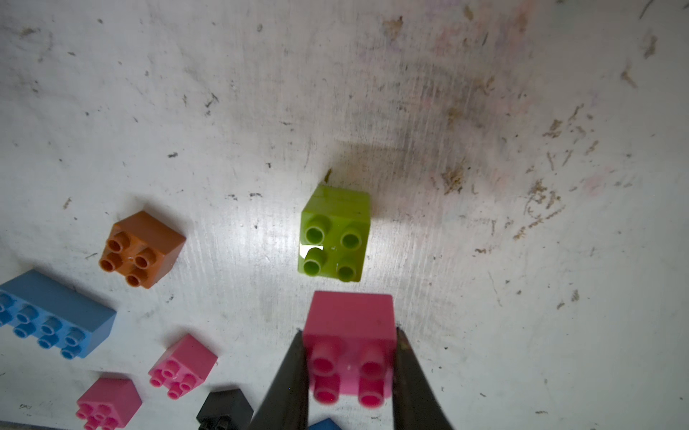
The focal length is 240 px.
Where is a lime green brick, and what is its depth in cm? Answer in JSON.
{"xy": [336, 230], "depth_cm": 11.3}
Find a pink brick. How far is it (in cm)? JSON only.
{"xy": [350, 315], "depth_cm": 9.2}
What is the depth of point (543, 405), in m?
0.20
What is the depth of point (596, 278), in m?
0.16
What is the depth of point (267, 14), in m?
0.12
